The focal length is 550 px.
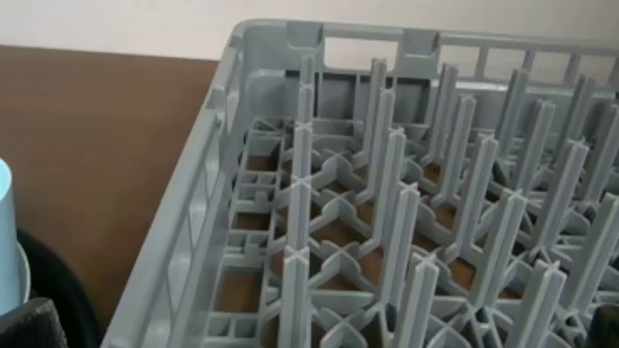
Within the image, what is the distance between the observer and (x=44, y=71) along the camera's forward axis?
1.886 feet

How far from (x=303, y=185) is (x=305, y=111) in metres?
0.117

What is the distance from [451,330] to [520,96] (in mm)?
226

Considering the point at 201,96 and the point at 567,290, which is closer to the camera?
the point at 567,290

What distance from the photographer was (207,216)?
0.284 metres

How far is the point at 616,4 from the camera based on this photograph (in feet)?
1.853

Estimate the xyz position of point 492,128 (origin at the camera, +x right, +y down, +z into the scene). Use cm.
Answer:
(16.3, -4.1, 48.0)

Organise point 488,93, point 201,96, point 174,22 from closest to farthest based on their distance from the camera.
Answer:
1. point 488,93
2. point 201,96
3. point 174,22

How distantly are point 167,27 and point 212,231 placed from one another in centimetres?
38.0

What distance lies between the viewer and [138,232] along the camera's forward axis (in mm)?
373

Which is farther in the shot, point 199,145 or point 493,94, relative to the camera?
point 493,94

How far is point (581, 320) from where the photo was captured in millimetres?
307

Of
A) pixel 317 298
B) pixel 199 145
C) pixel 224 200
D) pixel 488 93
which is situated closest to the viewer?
pixel 199 145

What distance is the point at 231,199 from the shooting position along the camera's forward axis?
36.5 centimetres

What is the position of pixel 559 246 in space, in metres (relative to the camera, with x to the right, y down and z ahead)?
(0.164, 0.047, 0.358)

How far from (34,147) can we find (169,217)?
0.283m

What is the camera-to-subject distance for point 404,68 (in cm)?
45.8

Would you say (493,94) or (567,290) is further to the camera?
(493,94)

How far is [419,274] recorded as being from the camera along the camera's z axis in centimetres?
23.5

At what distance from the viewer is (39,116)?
49.6 cm

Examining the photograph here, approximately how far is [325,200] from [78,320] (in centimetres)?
17.1

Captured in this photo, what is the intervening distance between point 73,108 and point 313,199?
10.55 inches

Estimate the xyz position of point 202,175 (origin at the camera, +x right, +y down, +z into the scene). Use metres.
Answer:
(-0.053, 0.000, 0.276)
